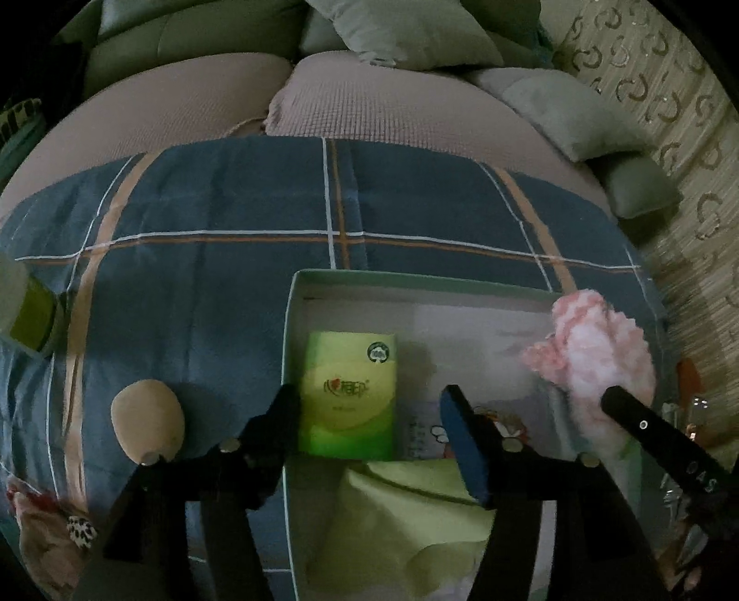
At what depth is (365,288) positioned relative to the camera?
0.554ft

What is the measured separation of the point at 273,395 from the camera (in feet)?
0.479

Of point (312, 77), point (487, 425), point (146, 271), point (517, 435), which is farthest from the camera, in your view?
point (312, 77)

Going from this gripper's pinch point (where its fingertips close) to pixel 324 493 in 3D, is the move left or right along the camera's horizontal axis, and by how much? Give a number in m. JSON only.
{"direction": "left", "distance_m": 0.023}

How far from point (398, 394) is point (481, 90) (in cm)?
68.9

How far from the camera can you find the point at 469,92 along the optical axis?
0.430 metres

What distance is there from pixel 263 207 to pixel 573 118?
0.608 m

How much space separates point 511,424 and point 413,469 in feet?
0.185

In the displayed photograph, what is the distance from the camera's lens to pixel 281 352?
0.156m

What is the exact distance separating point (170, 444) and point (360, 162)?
10.74 inches

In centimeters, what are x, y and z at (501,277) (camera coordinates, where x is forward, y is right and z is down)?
(21.7, 11.1, -3.4)

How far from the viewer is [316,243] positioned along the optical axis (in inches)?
7.50

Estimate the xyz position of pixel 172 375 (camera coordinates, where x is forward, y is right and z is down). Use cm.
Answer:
(13.6, -11.6, 3.4)

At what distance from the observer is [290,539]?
0.094m

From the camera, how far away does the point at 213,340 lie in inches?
5.90

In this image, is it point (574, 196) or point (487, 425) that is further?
point (574, 196)

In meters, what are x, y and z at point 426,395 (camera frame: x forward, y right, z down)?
(0.162, 0.034, 0.046)

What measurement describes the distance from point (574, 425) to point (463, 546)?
10.7 centimetres

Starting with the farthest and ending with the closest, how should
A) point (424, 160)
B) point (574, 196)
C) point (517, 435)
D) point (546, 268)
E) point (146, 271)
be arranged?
point (574, 196), point (424, 160), point (546, 268), point (146, 271), point (517, 435)

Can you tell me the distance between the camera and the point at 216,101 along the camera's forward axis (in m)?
0.293

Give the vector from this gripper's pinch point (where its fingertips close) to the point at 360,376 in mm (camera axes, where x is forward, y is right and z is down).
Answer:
(2, -3, -7)

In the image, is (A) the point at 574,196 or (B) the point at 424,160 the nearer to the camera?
(B) the point at 424,160

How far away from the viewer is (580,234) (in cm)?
28.8

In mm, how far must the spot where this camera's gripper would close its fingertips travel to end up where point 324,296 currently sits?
67

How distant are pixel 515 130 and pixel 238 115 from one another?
1.558 feet

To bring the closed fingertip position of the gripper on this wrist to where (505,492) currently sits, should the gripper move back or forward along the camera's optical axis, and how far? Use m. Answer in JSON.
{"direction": "back", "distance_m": 0.072}

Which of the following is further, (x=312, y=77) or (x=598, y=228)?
(x=312, y=77)
